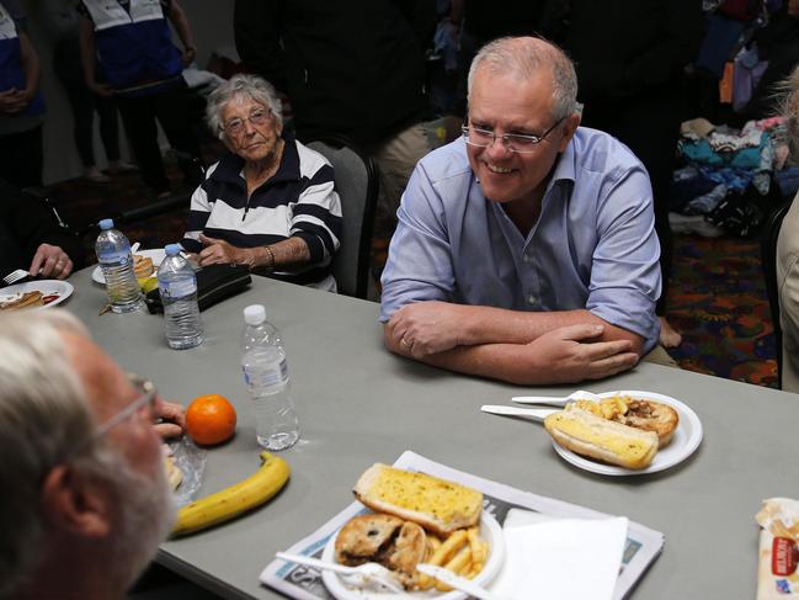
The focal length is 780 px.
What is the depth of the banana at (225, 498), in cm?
126.4
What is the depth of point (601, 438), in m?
1.300
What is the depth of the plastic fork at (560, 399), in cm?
148.2
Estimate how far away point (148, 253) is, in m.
2.381
